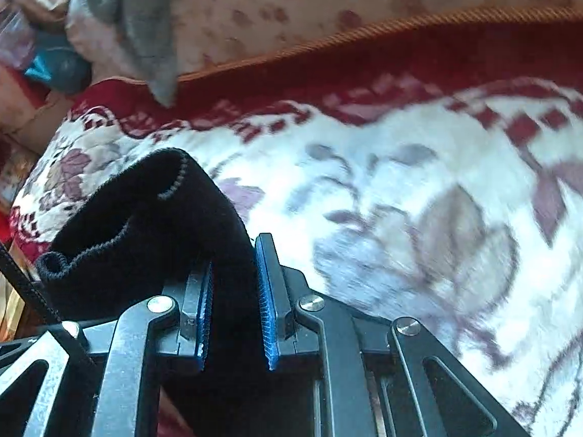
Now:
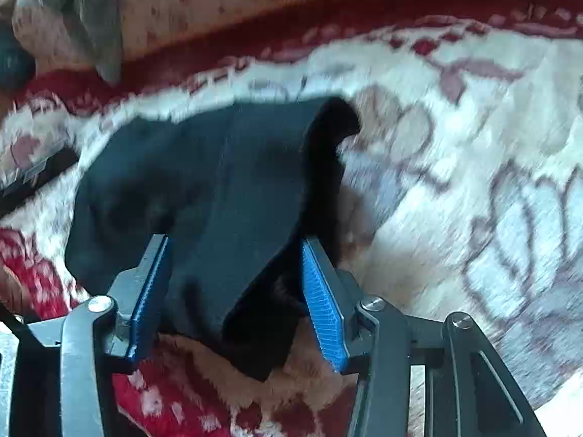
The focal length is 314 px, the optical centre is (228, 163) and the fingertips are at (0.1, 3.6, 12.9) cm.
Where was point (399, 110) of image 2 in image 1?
[481, 230]
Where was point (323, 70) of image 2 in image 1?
[395, 143]
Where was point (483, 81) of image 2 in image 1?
out of view
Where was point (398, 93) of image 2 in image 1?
[482, 204]
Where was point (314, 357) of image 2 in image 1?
out of view
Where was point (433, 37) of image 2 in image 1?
[531, 114]
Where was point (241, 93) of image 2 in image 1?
[299, 156]
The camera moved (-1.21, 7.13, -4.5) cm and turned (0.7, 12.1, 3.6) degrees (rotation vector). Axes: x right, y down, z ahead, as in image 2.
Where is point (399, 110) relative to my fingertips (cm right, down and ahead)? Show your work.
Match in image 1: (481, 230)
Lens distortion: too large to triangulate
Depth by eye: about 19.9 cm
Right of the camera: about 12.3 cm
Down from the camera: about -3.8 cm
Offset = (right, down, depth) - fingertips = (12.3, -3.8, 19.9) - (0.1, 3.6, 12.9) = (12.2, -7.4, 7.0) cm
Would closing now pinch that exact spot? no
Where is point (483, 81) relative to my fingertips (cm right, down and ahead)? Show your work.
Match in image 1: out of view, so can't triangulate
Depth by eye: about 16.7 cm
Right of the camera: about 18.6 cm
Down from the camera: about -6.0 cm
Offset = (right, down, depth) - fingertips = (18.6, -6.0, 16.7) - (0.1, 3.6, 12.9) = (18.5, -9.6, 3.8) cm
Would closing now pinch that exact spot? no
